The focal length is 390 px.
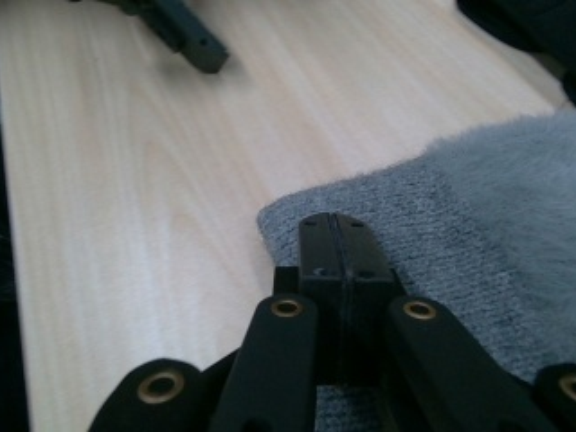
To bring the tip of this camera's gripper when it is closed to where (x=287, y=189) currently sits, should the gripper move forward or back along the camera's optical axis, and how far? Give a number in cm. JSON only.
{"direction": "forward", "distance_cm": 4.4}

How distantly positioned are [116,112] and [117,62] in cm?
3.8

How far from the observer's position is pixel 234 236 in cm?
15.1

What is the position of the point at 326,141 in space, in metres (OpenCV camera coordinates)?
(0.016, -0.031, 0.164)

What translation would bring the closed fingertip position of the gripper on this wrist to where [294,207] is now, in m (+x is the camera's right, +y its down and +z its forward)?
(-0.008, -0.009, 0.019)

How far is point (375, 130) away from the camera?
0.533 ft

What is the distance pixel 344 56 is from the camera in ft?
0.607

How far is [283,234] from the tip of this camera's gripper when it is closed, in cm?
1.5

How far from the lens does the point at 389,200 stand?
13.0 cm

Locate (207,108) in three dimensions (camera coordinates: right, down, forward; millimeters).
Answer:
(-38, -51, 185)

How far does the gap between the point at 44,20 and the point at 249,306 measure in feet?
0.776

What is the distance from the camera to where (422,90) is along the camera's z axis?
16.8 centimetres

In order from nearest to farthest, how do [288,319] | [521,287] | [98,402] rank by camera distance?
[288,319]
[521,287]
[98,402]

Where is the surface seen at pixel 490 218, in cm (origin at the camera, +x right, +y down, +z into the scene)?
(6.0, 0.1, 11.6)

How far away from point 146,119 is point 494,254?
0.160m

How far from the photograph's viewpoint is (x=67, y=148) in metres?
0.189

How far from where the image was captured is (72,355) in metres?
0.140

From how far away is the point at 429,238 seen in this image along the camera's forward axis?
118 millimetres

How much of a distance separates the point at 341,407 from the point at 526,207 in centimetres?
7.8

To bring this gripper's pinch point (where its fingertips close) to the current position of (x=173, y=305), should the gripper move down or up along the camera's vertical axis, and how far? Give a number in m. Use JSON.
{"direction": "down", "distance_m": 0.026}

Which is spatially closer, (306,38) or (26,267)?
(26,267)

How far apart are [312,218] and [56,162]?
0.139m

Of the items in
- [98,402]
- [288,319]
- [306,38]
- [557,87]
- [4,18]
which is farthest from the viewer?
[4,18]

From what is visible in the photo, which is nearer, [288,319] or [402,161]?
[288,319]

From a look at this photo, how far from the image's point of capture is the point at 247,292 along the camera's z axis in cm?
14.0

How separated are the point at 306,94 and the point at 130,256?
0.103 meters
